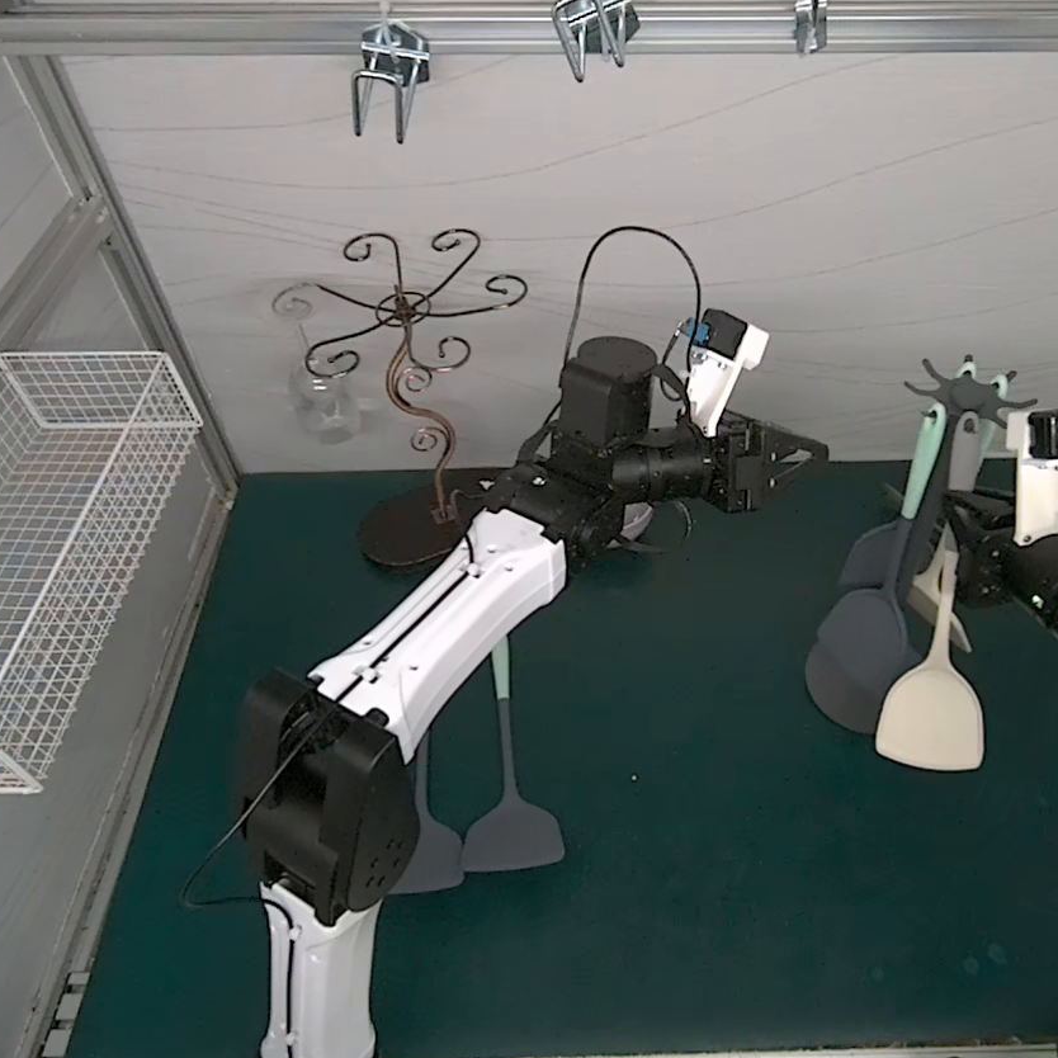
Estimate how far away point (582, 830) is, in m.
0.90
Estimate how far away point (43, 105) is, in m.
0.86
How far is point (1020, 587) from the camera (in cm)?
64.0
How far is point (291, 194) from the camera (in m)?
0.97
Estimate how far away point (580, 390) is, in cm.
63.4
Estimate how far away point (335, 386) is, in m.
1.01
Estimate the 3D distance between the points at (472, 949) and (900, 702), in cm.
45.0
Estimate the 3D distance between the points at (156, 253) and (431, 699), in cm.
74.2
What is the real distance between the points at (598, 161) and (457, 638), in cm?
58.6
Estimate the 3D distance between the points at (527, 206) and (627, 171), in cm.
11.4
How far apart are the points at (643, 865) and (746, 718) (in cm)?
20.4
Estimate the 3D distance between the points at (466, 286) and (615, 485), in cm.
40.5
